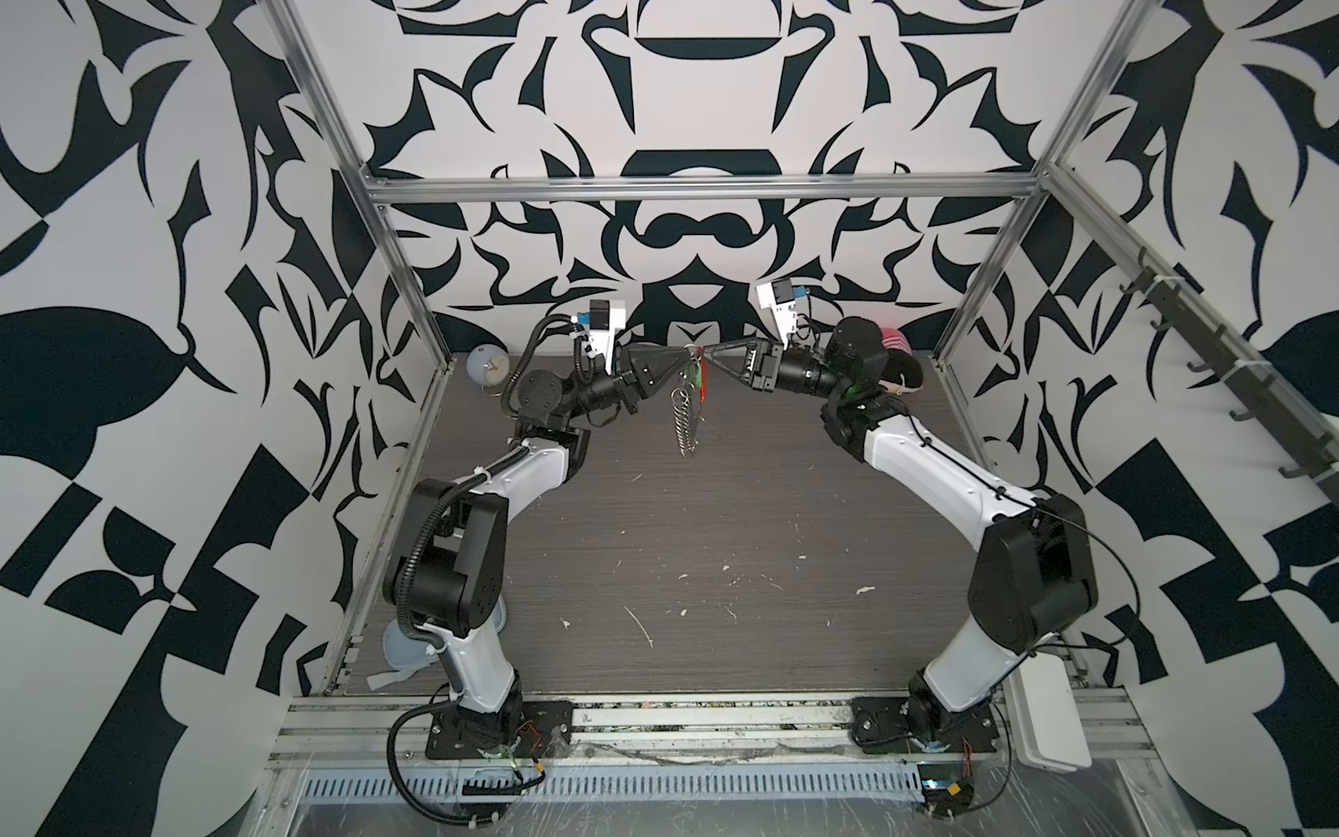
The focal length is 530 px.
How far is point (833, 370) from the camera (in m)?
0.660
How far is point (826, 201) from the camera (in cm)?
101.0
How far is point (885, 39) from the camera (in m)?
0.796
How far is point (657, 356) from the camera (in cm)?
70.7
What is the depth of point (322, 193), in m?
0.898
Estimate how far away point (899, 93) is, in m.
0.861
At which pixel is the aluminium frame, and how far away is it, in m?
(387, 188), 0.951 m
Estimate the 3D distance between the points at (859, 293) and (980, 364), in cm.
29.2
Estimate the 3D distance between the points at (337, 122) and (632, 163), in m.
0.483
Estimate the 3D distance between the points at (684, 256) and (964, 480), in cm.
73.3
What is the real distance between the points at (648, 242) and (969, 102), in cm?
59.7
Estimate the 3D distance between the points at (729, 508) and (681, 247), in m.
0.531
